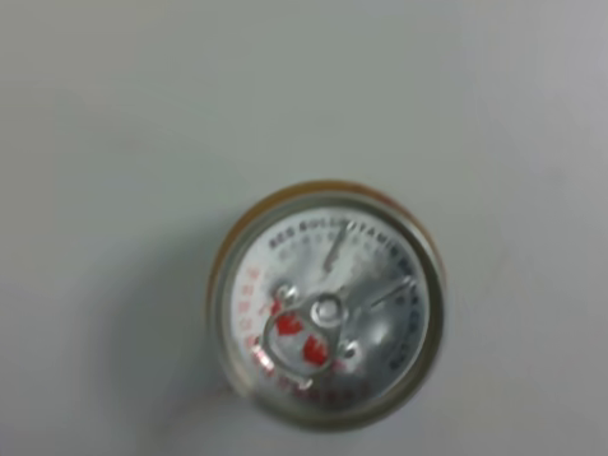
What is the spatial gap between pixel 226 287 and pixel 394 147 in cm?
10.8

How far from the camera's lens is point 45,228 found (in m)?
0.276

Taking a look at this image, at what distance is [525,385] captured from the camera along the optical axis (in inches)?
10.86

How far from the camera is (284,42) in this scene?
0.275 metres

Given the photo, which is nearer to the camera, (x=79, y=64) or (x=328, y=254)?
(x=328, y=254)

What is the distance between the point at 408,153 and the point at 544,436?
0.360 ft

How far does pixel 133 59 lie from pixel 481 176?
13.1 cm

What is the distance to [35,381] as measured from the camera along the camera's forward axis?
0.276 meters

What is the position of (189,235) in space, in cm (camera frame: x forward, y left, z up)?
(27.5, 4.1, -0.2)

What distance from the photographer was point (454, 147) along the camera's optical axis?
0.905 feet

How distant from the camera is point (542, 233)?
0.906 ft

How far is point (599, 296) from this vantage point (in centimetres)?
27.6

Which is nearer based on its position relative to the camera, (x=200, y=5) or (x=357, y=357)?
(x=357, y=357)

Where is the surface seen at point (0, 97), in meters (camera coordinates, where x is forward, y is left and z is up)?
(0.276, 0.108, 0.046)

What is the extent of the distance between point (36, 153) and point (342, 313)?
0.466ft

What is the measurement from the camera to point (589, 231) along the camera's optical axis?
0.276 metres

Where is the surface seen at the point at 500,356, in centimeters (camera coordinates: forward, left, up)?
(27.6, -6.9, -4.5)

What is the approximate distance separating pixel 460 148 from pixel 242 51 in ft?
0.279

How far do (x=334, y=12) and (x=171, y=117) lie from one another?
69 millimetres

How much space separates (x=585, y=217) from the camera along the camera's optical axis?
276 mm

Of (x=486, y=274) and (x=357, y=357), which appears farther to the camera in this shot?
(x=486, y=274)
